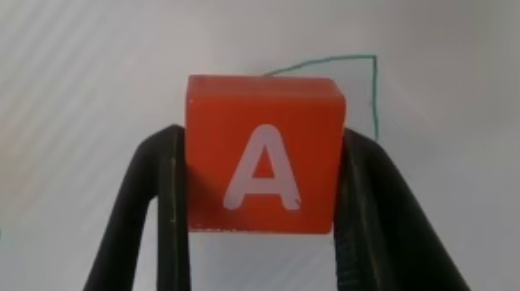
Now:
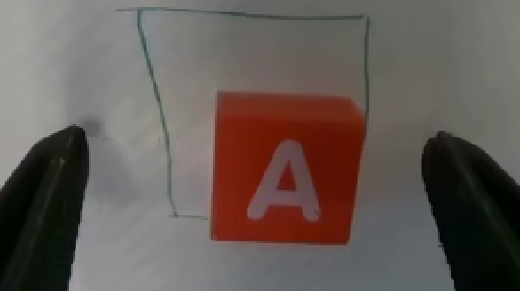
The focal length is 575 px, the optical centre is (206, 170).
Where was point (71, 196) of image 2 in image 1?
on the gripper
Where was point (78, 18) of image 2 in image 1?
out of view
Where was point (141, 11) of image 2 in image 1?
out of view
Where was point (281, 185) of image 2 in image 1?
moved
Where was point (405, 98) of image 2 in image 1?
out of view
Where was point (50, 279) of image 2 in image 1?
on the gripper
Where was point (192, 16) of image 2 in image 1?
out of view
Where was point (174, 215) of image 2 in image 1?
out of view
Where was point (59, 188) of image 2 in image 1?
on the gripper
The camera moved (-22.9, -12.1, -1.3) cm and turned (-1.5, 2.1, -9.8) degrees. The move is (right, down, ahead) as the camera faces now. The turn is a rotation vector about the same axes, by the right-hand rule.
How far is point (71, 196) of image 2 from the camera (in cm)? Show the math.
Same point in image 1: it moves with the camera, so can't triangulate
Depth by eye ≈ 11.0 cm
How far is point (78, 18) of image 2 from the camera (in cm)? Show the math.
Same point in image 1: out of view, so can't triangulate
Depth by eye ≈ 12.1 cm
